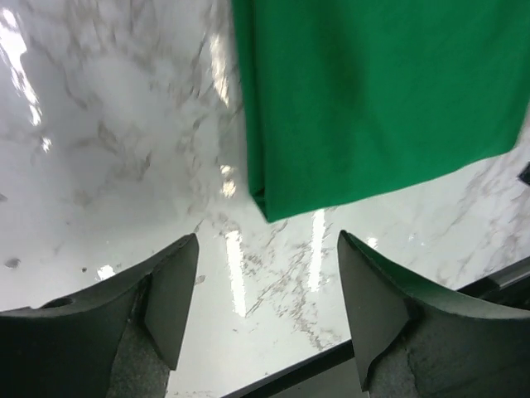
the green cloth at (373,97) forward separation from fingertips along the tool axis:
0.051 m
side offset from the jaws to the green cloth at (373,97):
right: 0.049 m
